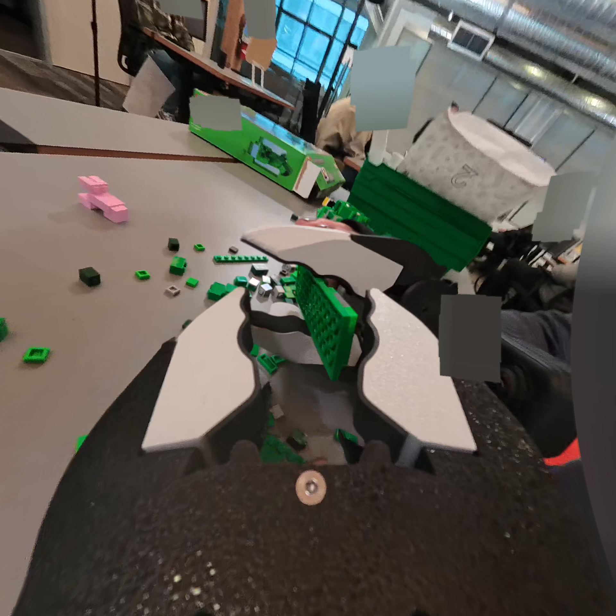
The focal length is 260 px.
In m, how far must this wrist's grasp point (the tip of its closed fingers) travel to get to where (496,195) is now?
0.462

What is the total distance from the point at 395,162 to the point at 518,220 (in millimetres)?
6039

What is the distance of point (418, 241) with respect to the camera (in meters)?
0.544

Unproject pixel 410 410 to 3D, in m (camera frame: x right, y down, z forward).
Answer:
(0.027, 0.027, 0.068)

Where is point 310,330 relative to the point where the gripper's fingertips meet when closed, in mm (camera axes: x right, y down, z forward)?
(1, 22, 2)

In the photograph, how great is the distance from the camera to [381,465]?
0.055 meters

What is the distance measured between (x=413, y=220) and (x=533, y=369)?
1.548ft

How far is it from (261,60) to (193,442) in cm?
304.0

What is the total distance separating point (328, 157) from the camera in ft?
2.151

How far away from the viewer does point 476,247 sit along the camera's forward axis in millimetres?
512

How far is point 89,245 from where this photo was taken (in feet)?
0.679

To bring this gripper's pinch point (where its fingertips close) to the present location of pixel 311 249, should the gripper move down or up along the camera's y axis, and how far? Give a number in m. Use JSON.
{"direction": "up", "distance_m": 0.021}

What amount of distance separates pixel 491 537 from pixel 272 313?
160 millimetres

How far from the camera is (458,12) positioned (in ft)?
12.660

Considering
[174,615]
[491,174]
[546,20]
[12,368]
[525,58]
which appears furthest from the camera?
[525,58]

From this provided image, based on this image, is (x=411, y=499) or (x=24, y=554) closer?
(x=411, y=499)

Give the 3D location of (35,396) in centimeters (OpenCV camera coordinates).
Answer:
(-13.1, 4.3, 12.4)

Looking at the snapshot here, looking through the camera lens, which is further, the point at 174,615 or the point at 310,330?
the point at 310,330

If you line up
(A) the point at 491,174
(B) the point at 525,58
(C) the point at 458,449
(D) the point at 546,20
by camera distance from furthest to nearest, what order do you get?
(B) the point at 525,58 > (D) the point at 546,20 > (A) the point at 491,174 > (C) the point at 458,449

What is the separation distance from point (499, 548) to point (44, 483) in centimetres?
15.6

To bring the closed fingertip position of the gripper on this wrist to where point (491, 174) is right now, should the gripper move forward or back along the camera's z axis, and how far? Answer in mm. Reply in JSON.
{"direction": "forward", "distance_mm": 263}

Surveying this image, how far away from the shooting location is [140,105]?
211.8 cm

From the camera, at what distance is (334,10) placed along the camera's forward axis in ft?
14.814

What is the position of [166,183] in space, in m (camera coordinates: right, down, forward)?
(-0.187, -0.164, 0.342)

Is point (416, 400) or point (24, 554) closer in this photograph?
point (416, 400)

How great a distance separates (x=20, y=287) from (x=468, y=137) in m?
0.505

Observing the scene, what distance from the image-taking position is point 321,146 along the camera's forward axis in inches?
78.72
